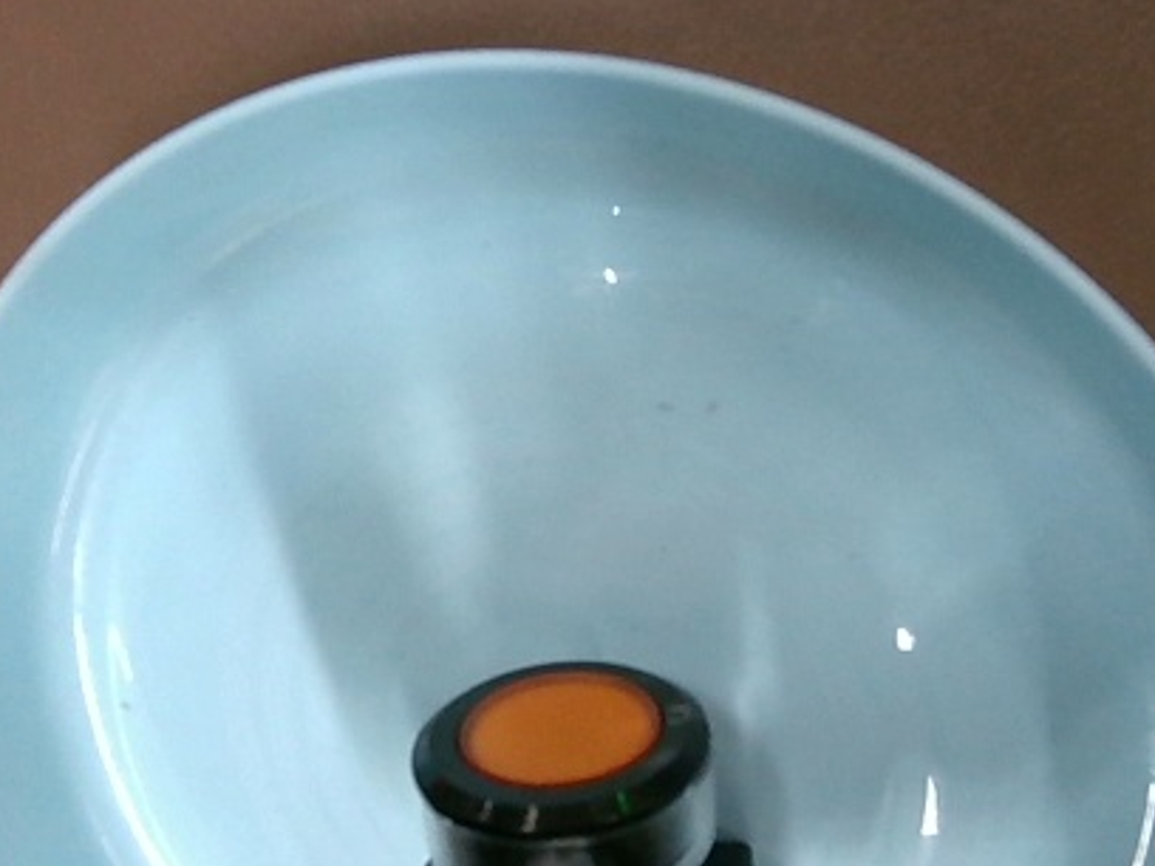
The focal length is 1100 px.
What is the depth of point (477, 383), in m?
0.13
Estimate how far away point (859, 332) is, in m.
0.12
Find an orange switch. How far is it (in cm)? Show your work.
Location: (564, 799)
Edges: (431, 821), (711, 765)
Size in pixels = √((711 − 431)² + (821 − 765)²) = 286 px
True size ≈ 3.1 cm
Distance from the camera = focal length × true size ÷ size in pixels = 1100 × 3.1 ÷ 286 = 11.9 cm
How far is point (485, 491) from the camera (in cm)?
13.9
